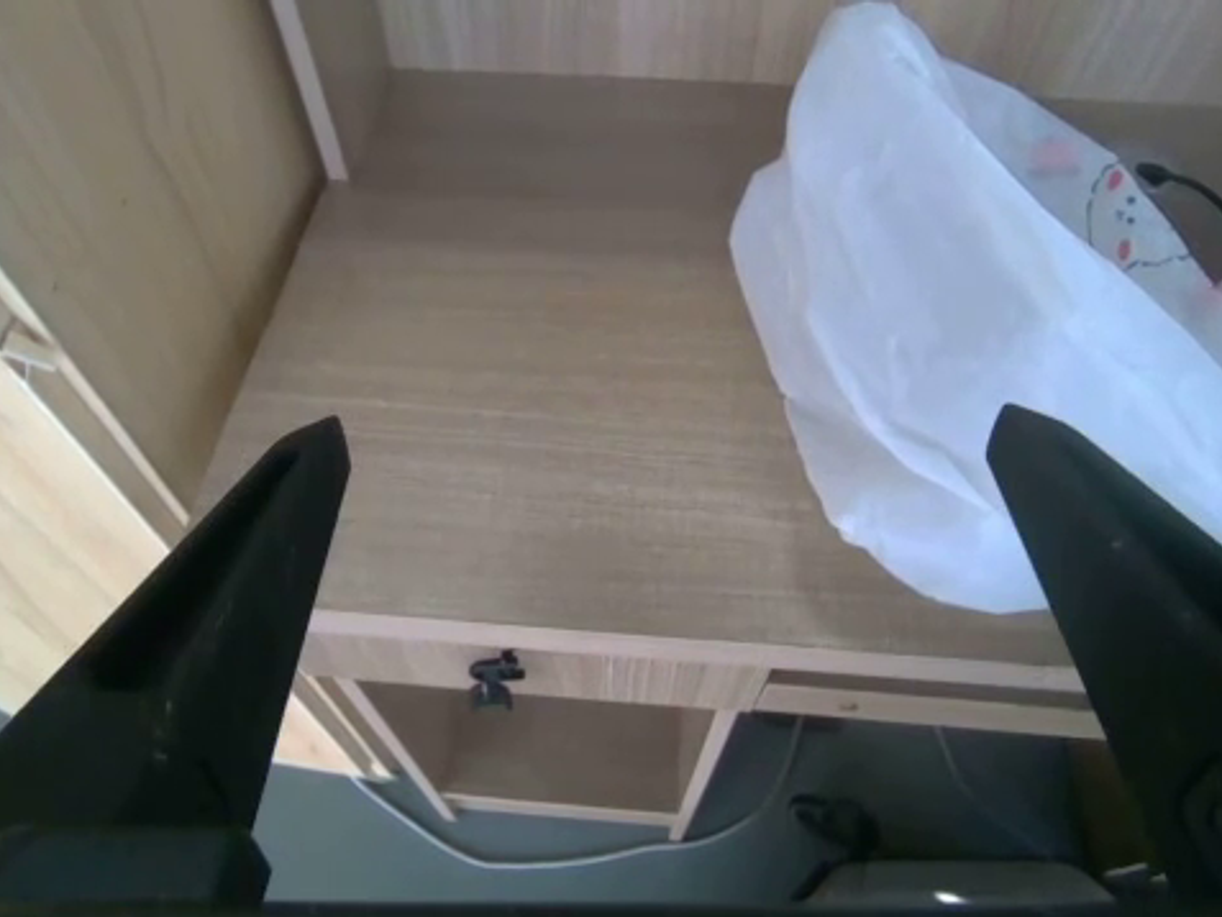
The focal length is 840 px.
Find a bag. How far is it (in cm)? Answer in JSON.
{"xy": [997, 306], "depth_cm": 32.7}
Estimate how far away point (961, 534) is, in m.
0.34
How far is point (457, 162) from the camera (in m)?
0.57
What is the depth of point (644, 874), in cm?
93.8
